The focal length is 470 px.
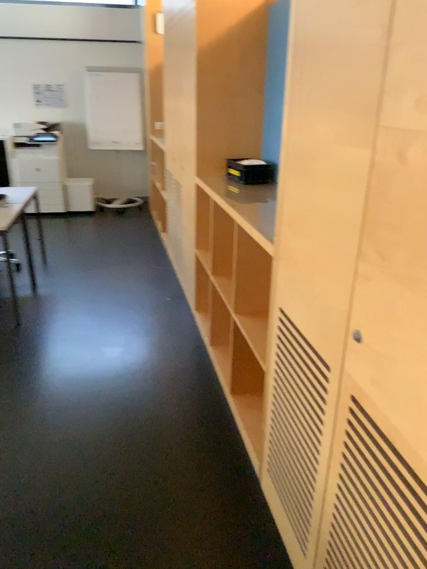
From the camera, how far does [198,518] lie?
188 centimetres

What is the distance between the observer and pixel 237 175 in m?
2.83

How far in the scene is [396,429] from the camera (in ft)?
3.27

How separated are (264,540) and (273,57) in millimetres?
2538

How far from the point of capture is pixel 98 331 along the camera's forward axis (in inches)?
131

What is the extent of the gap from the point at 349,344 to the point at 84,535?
1.32 metres

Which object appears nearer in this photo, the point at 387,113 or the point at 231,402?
the point at 387,113

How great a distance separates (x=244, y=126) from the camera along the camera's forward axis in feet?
10.2

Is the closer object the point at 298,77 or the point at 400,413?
the point at 400,413

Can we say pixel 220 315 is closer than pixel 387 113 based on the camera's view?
No

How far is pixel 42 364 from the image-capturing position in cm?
291

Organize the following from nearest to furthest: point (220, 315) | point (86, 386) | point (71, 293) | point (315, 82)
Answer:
point (315, 82) → point (86, 386) → point (220, 315) → point (71, 293)

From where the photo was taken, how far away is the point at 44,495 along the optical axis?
1977 mm

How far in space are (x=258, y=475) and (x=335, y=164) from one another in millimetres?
1447

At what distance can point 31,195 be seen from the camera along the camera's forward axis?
4.10m

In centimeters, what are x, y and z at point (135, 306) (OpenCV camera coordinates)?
(-60, 22, 372)

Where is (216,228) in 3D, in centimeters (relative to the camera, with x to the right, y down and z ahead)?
(2, -31, 292)

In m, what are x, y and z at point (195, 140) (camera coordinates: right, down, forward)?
(-0.11, -0.90, 3.08)

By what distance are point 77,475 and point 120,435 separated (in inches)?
11.8

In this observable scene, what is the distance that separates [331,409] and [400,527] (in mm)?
342

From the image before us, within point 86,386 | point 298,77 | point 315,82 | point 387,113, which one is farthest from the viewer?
point 86,386

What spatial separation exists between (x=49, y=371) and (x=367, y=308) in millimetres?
2261

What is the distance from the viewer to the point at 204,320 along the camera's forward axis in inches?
134
